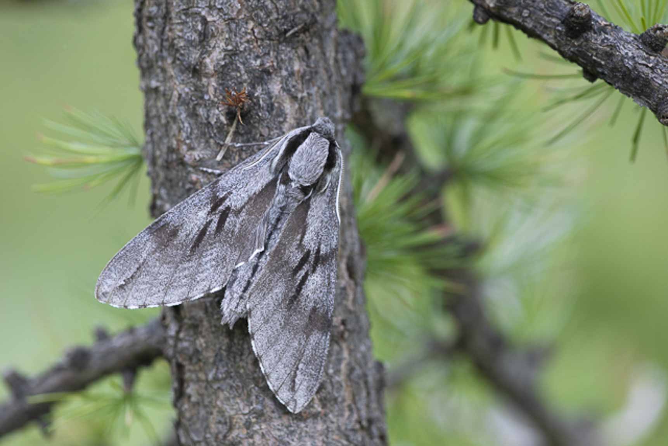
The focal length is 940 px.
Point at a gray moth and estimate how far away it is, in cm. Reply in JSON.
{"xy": [251, 256], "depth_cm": 14.3}
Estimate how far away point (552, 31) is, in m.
0.129
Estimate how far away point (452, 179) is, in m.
0.206
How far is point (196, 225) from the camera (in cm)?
14.3
